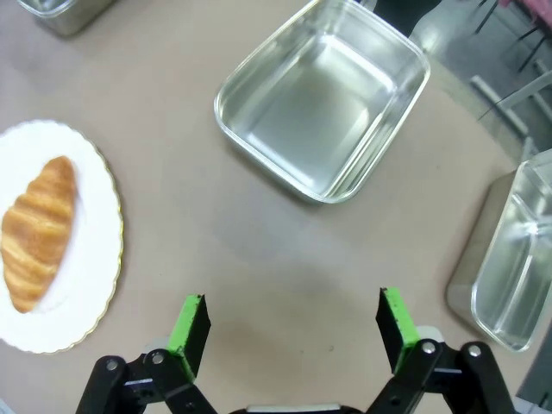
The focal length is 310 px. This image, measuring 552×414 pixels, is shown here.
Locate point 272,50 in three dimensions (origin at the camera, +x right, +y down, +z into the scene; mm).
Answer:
(-3, -139, 241)

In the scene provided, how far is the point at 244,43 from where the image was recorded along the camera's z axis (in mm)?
286

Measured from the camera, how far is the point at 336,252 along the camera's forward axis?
27.0 cm

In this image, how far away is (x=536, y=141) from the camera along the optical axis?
1452 millimetres

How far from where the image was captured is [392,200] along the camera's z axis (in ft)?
0.930

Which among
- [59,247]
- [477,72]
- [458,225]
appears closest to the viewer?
[59,247]

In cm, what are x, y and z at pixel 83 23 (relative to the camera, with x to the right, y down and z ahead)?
(-21.5, -21.1, 25.2)

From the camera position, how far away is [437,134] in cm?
30.1

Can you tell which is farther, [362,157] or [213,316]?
[362,157]

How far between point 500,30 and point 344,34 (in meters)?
2.355

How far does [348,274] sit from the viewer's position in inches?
10.57

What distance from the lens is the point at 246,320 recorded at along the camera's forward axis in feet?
0.828

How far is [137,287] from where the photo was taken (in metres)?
0.244

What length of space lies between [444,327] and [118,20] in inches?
19.17

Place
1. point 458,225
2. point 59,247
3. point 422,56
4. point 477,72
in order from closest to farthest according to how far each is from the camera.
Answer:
point 59,247 → point 422,56 → point 458,225 → point 477,72

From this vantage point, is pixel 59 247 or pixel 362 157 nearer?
pixel 59 247

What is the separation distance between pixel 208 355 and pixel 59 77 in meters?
0.322

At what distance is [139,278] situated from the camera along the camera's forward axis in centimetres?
24.5

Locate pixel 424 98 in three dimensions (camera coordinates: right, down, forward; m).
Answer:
(0.166, -0.128, 0.305)

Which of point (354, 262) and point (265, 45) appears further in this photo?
point (354, 262)

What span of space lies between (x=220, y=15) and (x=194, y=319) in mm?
309

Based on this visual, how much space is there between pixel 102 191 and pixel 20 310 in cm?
13.9

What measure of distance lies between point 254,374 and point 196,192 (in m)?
0.166
